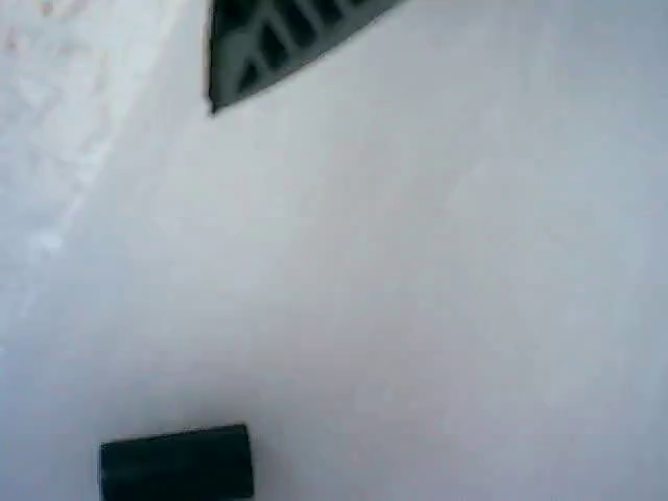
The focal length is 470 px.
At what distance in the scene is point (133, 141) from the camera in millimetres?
277

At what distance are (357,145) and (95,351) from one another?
0.625 ft

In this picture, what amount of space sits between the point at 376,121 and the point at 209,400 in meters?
0.187

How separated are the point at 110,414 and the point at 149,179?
0.135 m

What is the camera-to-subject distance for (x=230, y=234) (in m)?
0.275

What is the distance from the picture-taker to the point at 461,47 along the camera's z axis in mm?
283

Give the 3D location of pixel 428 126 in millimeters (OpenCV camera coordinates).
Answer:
(59, -68, 279)

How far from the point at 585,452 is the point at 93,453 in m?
0.276

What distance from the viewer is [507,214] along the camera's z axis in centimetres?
27.7

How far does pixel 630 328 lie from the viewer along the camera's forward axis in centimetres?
27.4

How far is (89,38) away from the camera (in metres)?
0.281

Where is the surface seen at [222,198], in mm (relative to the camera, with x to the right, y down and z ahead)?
(-61, -26, 276)

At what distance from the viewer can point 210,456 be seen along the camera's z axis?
0.248 metres

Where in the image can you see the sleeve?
[176,463]

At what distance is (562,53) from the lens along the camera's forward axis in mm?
283
